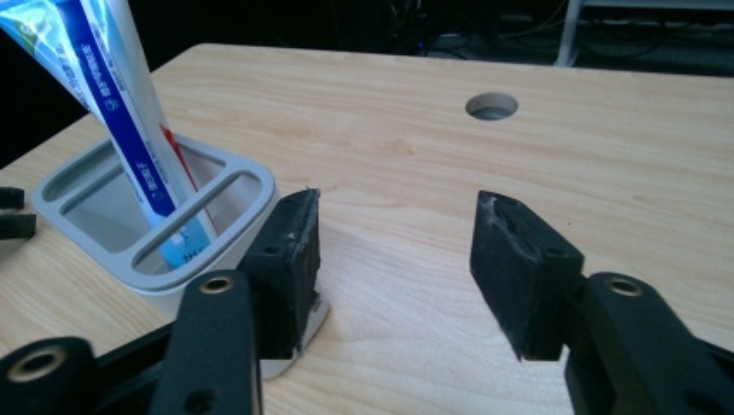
Camera distance of the surface at 710,147?
[1] 11in
[2] 8in
1
Which is further off, the surface at 371,23 or the surface at 452,353?
[1] the surface at 452,353
[2] the surface at 371,23
2
How far is the surface at 710,147 located from the surface at 677,223?
[1] 2in
[2] 3in
[3] 5in
2
